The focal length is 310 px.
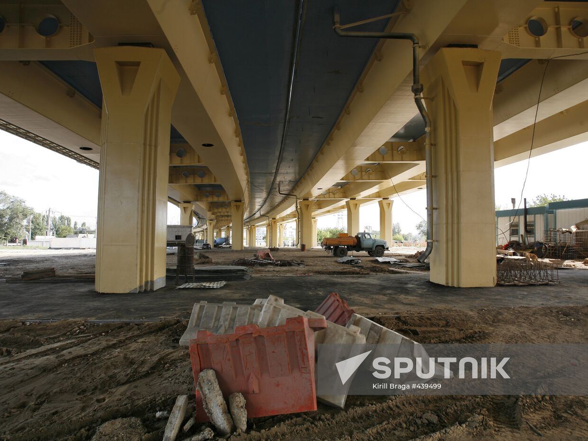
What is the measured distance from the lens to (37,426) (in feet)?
7.63

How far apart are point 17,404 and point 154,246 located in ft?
19.0

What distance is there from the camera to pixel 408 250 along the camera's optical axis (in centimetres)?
3725

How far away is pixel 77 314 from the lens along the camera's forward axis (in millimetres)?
5540

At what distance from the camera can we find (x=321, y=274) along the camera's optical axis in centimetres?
1205

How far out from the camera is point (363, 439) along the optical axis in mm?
2148

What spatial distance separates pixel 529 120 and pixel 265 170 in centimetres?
1846

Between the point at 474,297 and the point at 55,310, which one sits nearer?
the point at 55,310

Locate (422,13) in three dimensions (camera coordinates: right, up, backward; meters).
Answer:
(3.30, 5.32, -8.05)

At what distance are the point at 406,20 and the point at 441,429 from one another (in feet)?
32.1

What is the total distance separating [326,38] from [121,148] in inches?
262

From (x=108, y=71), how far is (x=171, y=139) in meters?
12.1

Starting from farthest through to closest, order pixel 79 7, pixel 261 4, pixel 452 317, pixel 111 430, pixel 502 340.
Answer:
1. pixel 261 4
2. pixel 79 7
3. pixel 452 317
4. pixel 502 340
5. pixel 111 430

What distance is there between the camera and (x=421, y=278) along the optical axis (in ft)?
34.3

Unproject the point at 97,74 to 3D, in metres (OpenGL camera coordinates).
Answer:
(-7.19, 5.35, -11.46)

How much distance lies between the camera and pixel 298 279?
10445mm

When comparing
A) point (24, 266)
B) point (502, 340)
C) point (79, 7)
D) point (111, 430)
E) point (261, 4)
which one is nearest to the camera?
point (111, 430)

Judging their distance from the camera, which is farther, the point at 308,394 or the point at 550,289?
the point at 550,289

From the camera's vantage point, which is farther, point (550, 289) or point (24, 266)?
point (24, 266)

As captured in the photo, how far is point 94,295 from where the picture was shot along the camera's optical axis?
7.42 m

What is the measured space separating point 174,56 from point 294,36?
139 inches

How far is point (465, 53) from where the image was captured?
8319mm

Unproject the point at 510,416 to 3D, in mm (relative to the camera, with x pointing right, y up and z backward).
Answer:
(1674, -1518, -2423)
